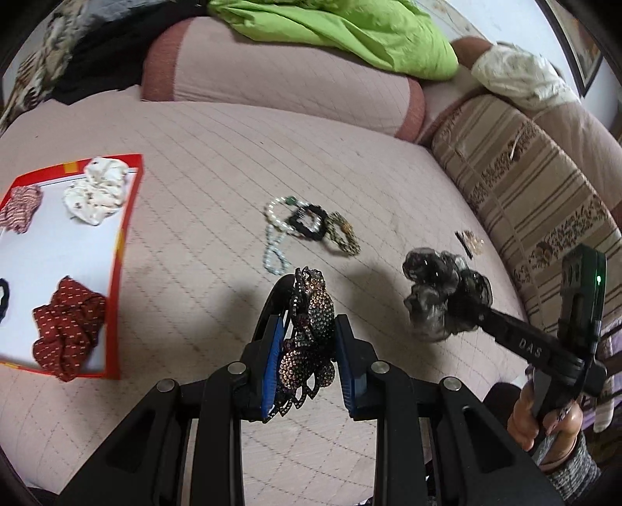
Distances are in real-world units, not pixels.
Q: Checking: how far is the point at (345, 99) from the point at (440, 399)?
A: 64 cm
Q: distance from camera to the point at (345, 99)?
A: 51 cm
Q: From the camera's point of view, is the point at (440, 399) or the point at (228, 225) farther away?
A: the point at (228, 225)
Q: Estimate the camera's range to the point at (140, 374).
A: 15 cm
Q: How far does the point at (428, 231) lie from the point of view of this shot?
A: 39 cm
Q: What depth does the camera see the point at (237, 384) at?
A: 7 cm
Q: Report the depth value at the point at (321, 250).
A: 29 cm
